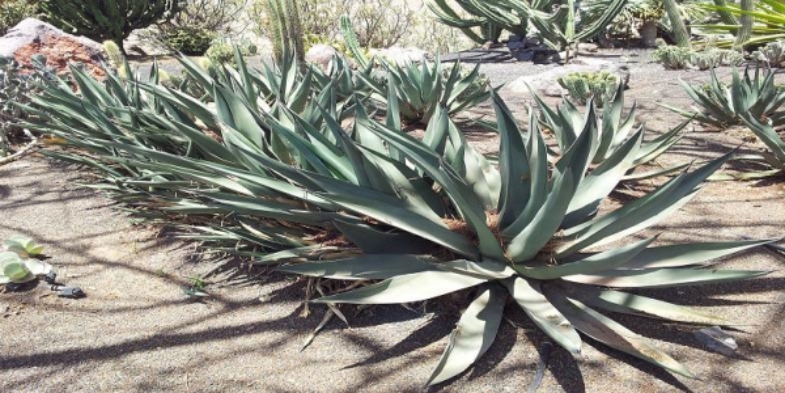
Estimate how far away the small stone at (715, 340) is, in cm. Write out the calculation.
Endpoints: (696, 329), (736, 352)
Actual span ≈ 13.4 cm
Span in the image = √((736 − 696)² + (352 − 329)²) = 46 px
Focal length ≈ 650 px
Depth = focal length × actual span ÷ span in the image = 650 × 13.4 ÷ 46 = 189.3 cm
